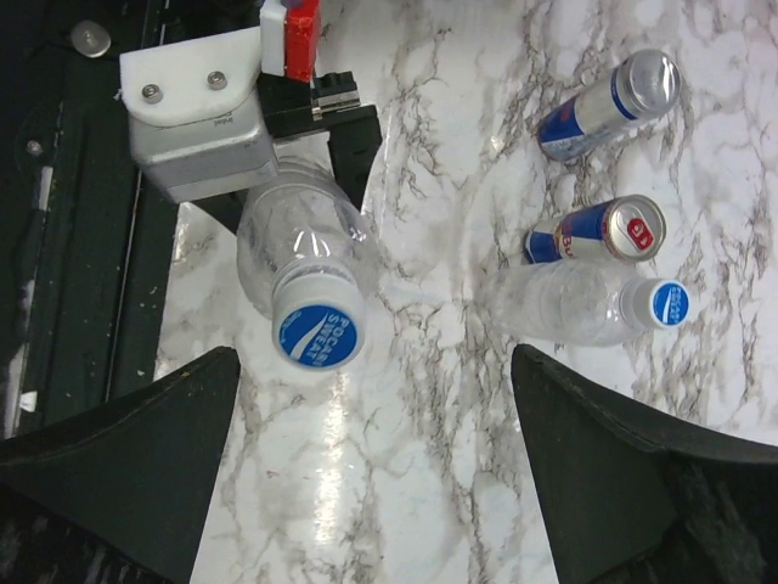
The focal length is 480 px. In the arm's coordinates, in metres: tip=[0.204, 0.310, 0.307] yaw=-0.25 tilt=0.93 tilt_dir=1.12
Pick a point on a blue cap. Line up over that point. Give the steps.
Blue cap: at (319, 335)
Going straight down, the gripper lands at: (369, 356)
Gap right in the image ≈ -0.016 m
Gap up in the image ≈ 0.007 m
Image right, in the arm's axes = (cos(yaw), sin(yaw)) = (cos(-0.25), sin(-0.25)) = (0.969, -0.247)
Image up, in the arm's axes = (-sin(yaw), cos(yaw)) = (0.247, 0.969)
Move = gap right × image right + gap up × image up = -0.016 × (0.969, -0.247) + 0.007 × (0.247, 0.969) = (-0.014, 0.011) m
New position = tip + move = (0.204, 0.310) + (-0.014, 0.011) = (0.190, 0.321) m
Length of the move = √((-0.014)² + 0.011²) = 0.018 m
Lined up before the move (within 0.02 m)? 0.018 < 0.02, so yes
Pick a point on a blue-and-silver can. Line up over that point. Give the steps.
Blue-and-silver can: at (604, 110)
Going straight down, the gripper lands at: (369, 356)
Gap right in the image ≈ 0.234 m
Gap up in the image ≈ 0.175 m
Image right, in the arm's axes = (cos(yaw), sin(yaw)) = (cos(-0.25), sin(-0.25)) = (0.969, -0.247)
Image up, in the arm's axes = (-sin(yaw), cos(yaw)) = (0.247, 0.969)
Move = gap right × image right + gap up × image up = 0.234 × (0.969, -0.247) + 0.175 × (0.247, 0.969) = (0.270, 0.112) m
New position = tip + move = (0.204, 0.310) + (0.270, 0.112) = (0.474, 0.422) m
Length of the move = √(0.270² + 0.112²) = 0.292 m
Lined up before the move (within 0.02 m)? 0.292 ≥ 0.02, so no
